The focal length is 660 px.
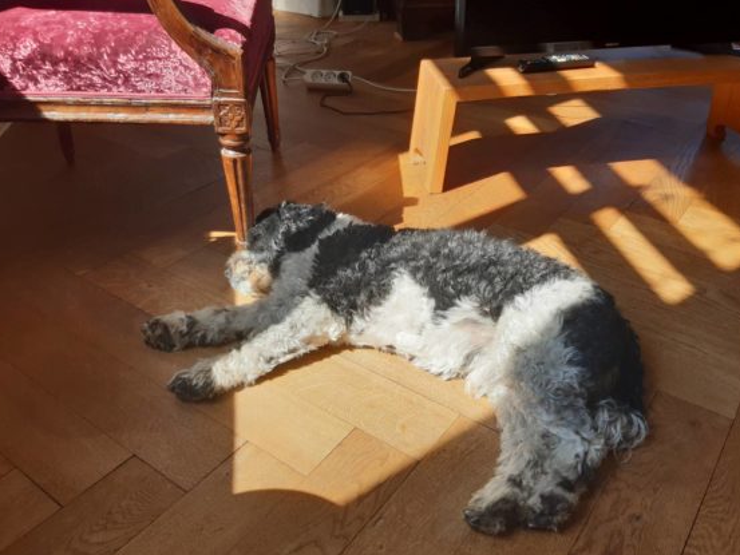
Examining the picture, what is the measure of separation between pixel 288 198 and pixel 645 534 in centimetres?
128

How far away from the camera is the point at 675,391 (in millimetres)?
1256

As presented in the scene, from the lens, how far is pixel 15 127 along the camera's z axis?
2294mm

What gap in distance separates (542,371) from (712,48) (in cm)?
163

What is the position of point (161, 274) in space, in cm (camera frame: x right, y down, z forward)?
(-50, -1, 157)

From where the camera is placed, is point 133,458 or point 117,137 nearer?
point 133,458

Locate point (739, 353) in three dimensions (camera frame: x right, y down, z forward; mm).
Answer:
(767, 158, 1354)

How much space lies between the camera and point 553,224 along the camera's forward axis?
1800 millimetres

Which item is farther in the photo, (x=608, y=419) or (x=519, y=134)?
(x=519, y=134)

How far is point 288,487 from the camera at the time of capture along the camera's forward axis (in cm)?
107

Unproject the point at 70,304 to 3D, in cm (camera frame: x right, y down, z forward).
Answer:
(-66, 6, 146)

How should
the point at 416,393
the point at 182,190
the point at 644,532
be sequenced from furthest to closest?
the point at 182,190 > the point at 416,393 > the point at 644,532

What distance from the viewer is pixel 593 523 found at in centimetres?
101

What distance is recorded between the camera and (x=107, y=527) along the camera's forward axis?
997 millimetres

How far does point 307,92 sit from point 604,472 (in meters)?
1.99

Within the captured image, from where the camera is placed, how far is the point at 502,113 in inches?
98.9

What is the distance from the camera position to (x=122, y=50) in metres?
1.31

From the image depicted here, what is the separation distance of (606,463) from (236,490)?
0.62 metres

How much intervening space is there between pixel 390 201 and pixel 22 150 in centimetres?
122

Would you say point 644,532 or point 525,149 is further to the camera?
point 525,149

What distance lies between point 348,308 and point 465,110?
1489 mm

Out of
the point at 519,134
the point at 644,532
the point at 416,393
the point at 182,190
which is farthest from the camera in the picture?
the point at 519,134

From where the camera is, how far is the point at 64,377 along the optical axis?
1262 mm
